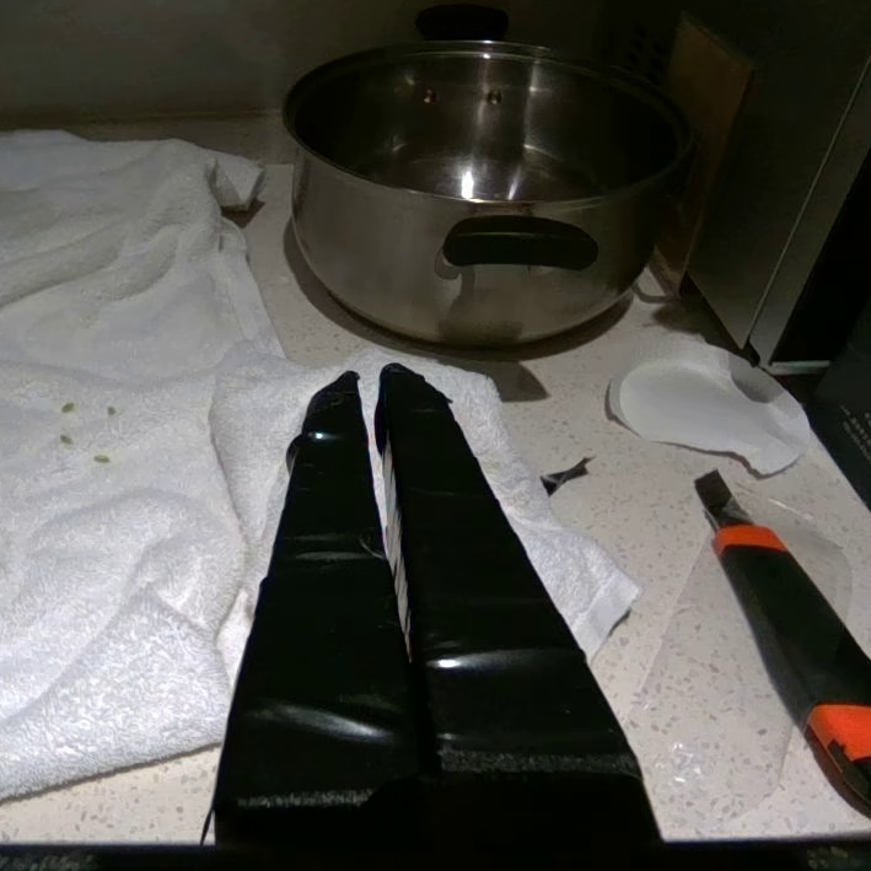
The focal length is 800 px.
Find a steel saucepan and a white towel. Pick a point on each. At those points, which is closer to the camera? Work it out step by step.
Steel saucepan: pixel (488, 172), depth ≈ 59.8 cm
White towel: pixel (21, 478), depth ≈ 42.0 cm
Compare the depths: 42.0 < 59.8
Answer: white towel
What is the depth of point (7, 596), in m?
0.365
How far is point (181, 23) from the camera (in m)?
0.651
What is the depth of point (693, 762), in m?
0.320
